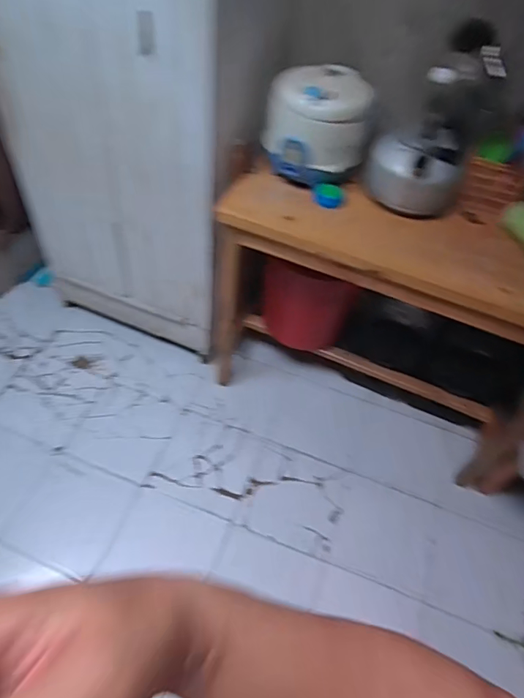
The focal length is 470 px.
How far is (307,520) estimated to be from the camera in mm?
1491

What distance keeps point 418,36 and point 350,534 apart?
1425 millimetres

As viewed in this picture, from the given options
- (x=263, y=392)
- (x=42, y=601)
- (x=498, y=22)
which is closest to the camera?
(x=42, y=601)

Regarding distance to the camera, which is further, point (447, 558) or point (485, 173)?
point (447, 558)

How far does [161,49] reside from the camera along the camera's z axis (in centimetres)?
101.5

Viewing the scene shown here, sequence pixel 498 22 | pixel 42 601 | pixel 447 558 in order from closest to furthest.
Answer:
pixel 42 601 → pixel 498 22 → pixel 447 558

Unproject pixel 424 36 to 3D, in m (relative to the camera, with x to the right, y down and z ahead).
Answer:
(0.412, -0.795, 1.190)

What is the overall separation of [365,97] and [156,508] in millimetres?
1312

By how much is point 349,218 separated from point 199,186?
16.36 inches

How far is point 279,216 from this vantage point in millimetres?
1136

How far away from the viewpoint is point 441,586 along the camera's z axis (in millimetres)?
1454

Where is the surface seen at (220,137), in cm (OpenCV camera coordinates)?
(-10.2, -52.3, 116.1)

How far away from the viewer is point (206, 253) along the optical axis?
1.445 m

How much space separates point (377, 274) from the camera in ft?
3.722

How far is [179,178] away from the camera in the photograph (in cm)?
125.3

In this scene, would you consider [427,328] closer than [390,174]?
No

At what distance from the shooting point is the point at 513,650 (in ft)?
4.295

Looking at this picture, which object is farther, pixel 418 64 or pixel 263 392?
pixel 263 392

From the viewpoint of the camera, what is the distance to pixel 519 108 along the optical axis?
3.816 ft

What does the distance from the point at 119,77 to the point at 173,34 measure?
153mm

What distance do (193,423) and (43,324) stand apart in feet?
2.554

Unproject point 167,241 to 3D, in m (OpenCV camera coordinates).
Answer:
(-0.293, -0.332, 1.449)

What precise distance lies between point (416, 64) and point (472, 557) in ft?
4.737
